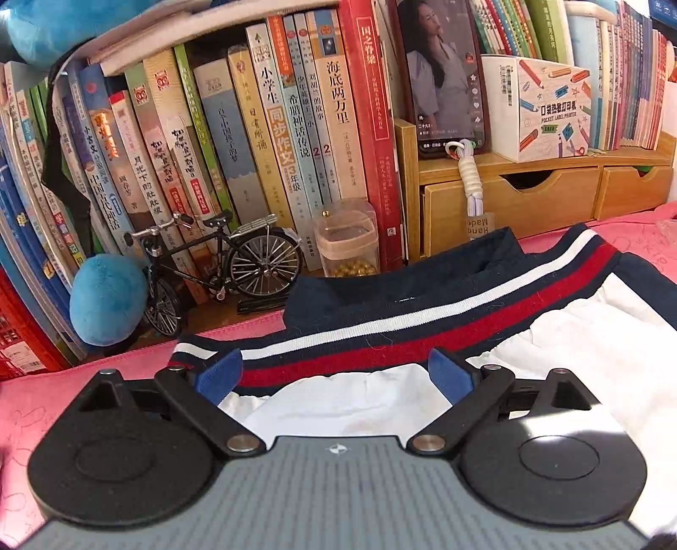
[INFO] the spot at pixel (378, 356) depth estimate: 17 centimetres.
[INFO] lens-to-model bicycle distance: 25 centimetres.
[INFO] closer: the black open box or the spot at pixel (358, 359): No black open box in view.
